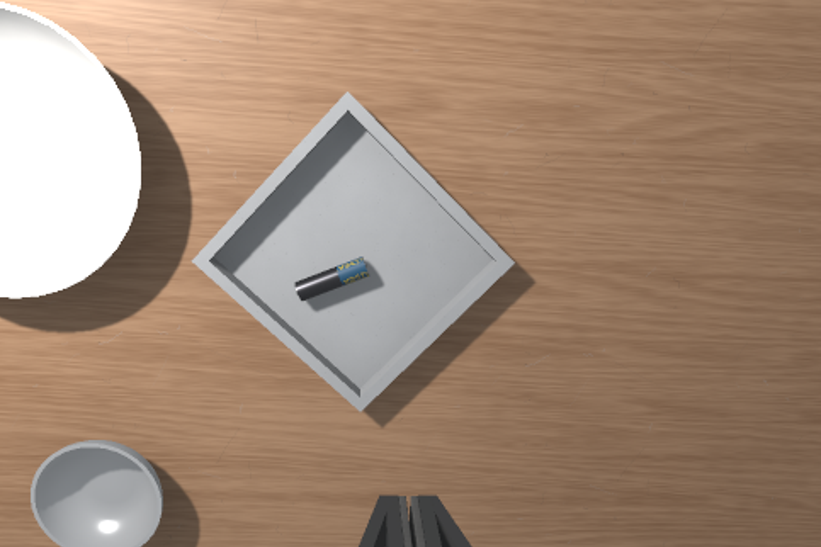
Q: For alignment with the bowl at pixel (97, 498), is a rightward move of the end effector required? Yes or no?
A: no
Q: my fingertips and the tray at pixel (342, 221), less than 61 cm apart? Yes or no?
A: yes
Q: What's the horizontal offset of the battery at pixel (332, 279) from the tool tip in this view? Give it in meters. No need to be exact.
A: 0.03 m left
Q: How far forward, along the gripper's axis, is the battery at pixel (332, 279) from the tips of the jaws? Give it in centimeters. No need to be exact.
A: 28 cm
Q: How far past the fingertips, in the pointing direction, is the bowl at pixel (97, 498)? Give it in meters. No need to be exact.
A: 0.29 m
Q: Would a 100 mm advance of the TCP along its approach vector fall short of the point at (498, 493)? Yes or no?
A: yes
